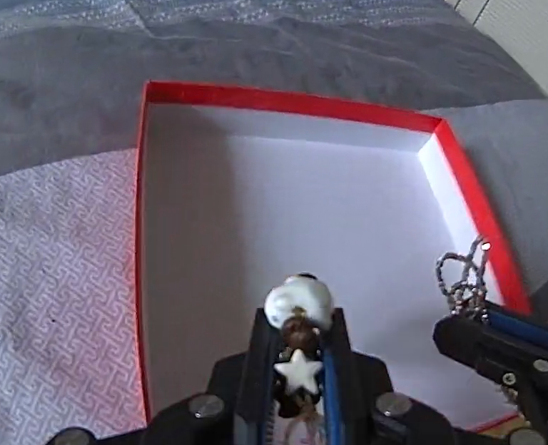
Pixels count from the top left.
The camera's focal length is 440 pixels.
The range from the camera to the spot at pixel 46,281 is 19.4 centimeters.
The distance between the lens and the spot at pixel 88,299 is 19.5 centimeters.
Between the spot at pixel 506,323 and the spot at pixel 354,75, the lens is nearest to the spot at pixel 506,323.
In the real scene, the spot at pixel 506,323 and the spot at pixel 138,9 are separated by 37.4 centimeters, point to point.
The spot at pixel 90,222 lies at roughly 21.7 centimeters from the camera.
